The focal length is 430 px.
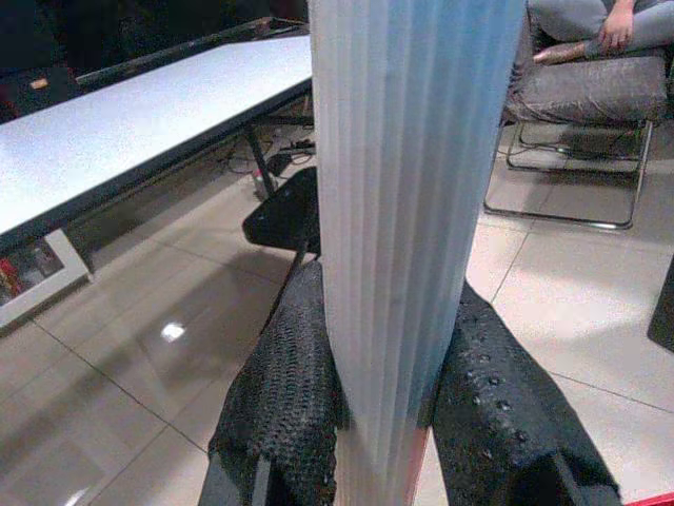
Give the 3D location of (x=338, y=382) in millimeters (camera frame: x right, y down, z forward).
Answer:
(0, 22, 73)

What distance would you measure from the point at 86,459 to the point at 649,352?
4.230 ft

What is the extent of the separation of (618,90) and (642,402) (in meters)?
0.80

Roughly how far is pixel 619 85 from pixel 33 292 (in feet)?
6.17

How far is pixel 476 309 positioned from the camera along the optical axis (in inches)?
3.03

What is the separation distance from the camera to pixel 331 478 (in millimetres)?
62

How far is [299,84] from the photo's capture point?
0.74 meters

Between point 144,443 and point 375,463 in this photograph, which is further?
point 144,443

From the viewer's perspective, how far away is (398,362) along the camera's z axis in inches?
2.56

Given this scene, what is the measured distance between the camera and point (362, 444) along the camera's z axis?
80 mm

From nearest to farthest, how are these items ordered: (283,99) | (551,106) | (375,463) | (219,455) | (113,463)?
(219,455)
(375,463)
(283,99)
(113,463)
(551,106)

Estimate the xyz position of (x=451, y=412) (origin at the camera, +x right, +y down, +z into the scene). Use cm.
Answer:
(1.8, 2.6, 7.0)

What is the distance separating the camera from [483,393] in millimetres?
62

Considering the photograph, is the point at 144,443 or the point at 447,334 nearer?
the point at 447,334

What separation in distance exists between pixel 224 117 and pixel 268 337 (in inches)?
26.57

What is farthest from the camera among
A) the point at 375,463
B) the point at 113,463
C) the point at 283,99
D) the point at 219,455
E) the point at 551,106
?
the point at 551,106

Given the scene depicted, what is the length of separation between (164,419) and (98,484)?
6.96 inches

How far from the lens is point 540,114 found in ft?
4.02

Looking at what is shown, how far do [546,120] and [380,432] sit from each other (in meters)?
1.36

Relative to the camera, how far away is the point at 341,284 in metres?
0.06

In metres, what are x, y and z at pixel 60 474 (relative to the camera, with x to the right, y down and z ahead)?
(-0.632, 0.501, 0.957)

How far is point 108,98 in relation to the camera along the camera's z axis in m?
0.93

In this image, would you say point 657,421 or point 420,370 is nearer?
point 420,370
